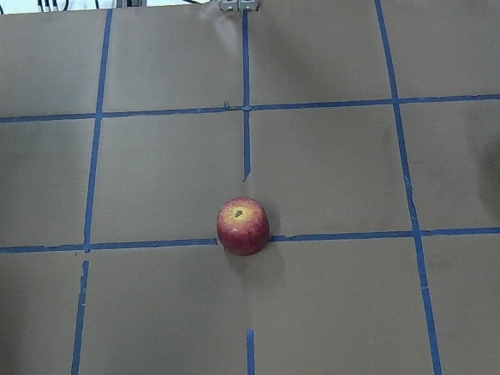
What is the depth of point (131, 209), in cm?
91.7
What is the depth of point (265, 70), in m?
1.01
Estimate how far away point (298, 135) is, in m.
0.95
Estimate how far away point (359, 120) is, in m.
0.96
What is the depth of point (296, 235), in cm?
88.1
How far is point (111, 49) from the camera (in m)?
1.05
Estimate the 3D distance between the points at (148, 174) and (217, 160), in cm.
11.0
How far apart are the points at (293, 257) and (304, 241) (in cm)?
3.0
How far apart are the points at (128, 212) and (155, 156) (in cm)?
10.6
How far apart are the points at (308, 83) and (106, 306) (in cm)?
49.1
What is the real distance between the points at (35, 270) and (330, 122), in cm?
51.1
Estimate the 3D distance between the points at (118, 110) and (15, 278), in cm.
32.4
